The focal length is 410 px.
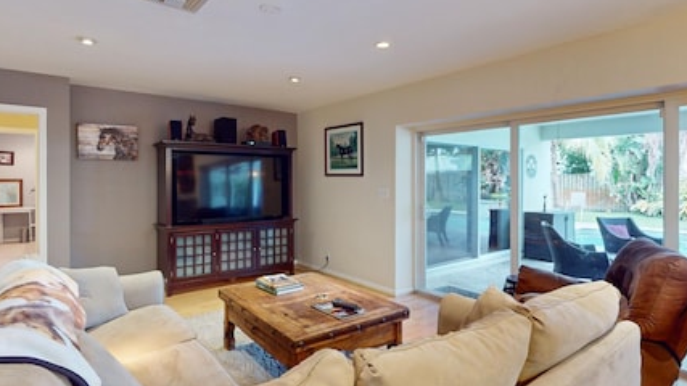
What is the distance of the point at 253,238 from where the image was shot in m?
5.07

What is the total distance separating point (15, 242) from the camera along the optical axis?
7.31 m

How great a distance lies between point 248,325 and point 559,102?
271cm

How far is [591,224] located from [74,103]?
4.97 meters

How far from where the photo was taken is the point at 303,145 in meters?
5.84

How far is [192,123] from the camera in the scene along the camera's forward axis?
4686mm

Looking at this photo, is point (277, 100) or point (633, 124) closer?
point (633, 124)

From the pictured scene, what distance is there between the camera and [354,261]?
5.03m

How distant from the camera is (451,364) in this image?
1084 mm

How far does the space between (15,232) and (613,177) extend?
9134 millimetres

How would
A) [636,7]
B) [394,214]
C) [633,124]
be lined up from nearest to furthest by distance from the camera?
[636,7] → [633,124] → [394,214]

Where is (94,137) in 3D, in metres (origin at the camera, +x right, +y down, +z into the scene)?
(-2.69, -0.60, 4.29)

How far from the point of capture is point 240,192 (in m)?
5.05

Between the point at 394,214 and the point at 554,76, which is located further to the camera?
the point at 394,214

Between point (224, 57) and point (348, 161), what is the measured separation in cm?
218

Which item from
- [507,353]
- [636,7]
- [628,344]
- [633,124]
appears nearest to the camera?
[507,353]

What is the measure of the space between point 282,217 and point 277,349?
3160mm

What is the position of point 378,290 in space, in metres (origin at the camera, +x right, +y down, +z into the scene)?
(0.39, 1.08, 4.64)

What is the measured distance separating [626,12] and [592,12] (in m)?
0.20

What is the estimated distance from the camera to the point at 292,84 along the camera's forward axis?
13.8 ft

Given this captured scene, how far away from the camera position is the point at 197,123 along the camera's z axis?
4983mm

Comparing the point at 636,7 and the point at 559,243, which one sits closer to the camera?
the point at 636,7

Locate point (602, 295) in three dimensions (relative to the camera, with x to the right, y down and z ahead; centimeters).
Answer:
(101, 40, 164)
